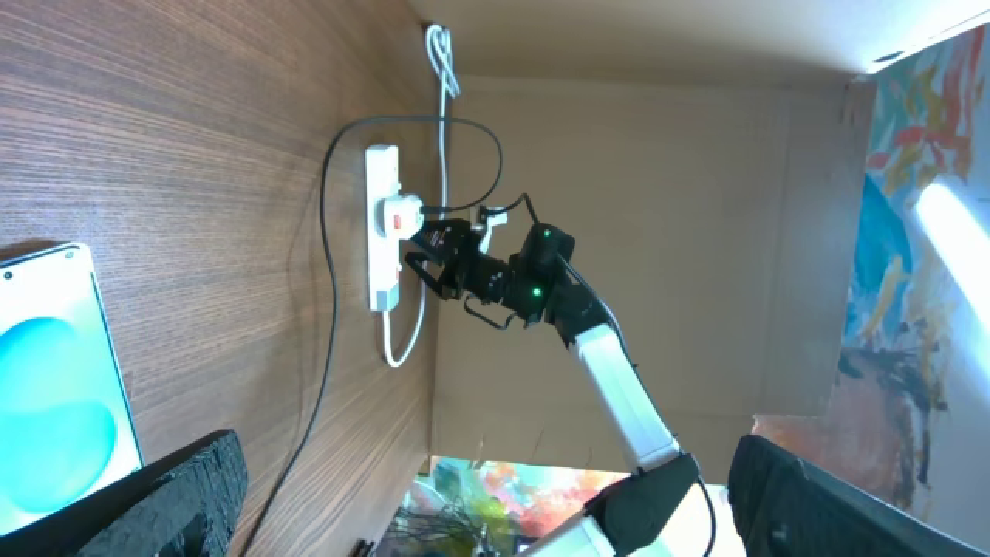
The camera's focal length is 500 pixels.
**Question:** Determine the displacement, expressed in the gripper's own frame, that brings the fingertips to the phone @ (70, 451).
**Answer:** 0.198 meters to the left / 0.101 meters down / 0.101 meters forward

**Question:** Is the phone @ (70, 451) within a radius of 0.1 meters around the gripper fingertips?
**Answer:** No

